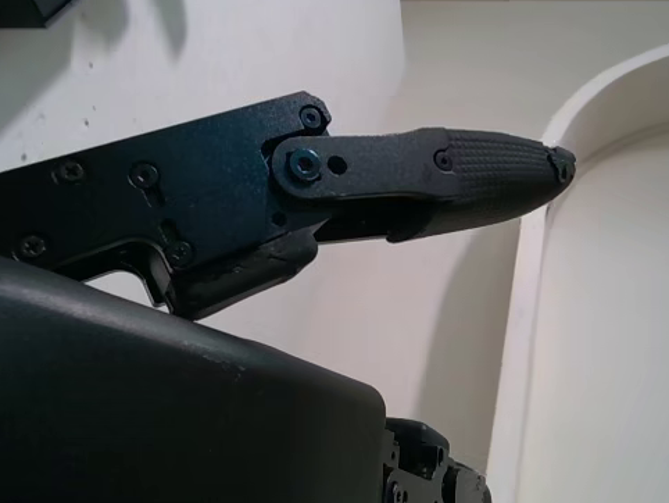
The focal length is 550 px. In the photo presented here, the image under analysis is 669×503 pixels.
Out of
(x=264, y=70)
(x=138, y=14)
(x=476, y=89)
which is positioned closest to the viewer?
(x=138, y=14)

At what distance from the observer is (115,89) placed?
334mm

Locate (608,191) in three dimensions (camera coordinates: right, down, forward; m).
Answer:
(0.530, -0.117, 1.043)

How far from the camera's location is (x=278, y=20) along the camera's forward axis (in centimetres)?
50.9

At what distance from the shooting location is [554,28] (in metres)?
1.44

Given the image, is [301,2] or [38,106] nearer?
[38,106]

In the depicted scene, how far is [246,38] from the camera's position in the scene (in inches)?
18.17

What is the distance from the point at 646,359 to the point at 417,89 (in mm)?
849

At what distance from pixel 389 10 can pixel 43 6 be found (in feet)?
2.20

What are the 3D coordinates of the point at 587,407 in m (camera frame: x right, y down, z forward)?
(0.382, 0.235, 0.811)

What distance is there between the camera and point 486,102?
131.1cm

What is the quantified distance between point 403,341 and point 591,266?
359 mm

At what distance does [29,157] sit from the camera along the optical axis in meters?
0.28

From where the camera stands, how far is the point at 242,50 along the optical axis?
0.46 m

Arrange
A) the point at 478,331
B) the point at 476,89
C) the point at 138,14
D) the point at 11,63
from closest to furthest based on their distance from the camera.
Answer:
the point at 11,63 < the point at 138,14 < the point at 478,331 < the point at 476,89

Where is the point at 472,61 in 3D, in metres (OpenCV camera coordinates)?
(0.361, -0.495, 1.417)

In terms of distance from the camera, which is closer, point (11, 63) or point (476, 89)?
point (11, 63)

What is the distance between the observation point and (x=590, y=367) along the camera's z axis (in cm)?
84.6

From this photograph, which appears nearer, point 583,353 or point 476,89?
point 583,353

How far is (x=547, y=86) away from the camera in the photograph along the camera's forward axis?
4.283 feet

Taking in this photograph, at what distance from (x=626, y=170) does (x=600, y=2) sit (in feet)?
2.24

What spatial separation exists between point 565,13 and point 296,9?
122.0 cm

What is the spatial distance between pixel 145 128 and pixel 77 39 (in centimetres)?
7.4
